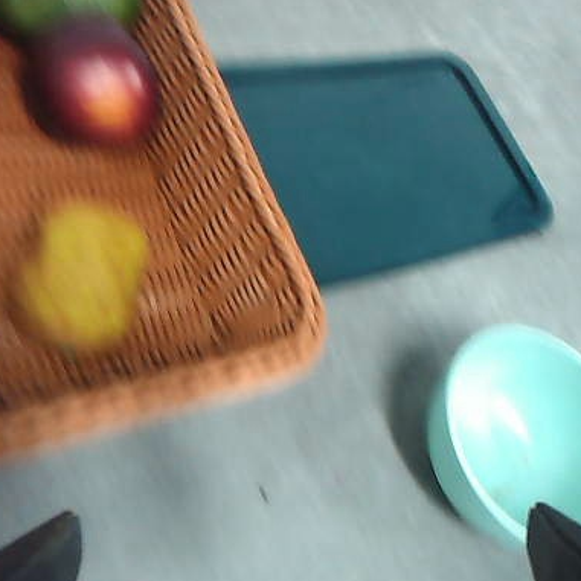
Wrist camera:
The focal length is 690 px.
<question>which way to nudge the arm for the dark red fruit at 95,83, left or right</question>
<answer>left</answer>
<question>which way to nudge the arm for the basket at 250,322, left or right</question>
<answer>left</answer>
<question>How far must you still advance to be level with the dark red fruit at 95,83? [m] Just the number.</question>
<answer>0.255</answer>
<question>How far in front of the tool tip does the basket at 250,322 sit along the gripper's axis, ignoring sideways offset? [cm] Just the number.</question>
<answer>22.8</answer>
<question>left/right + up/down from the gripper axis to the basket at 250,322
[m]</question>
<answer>0.030 left; 0.033 down</answer>
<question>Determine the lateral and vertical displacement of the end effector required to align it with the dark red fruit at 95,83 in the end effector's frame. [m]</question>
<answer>0.103 left; 0.079 up</answer>
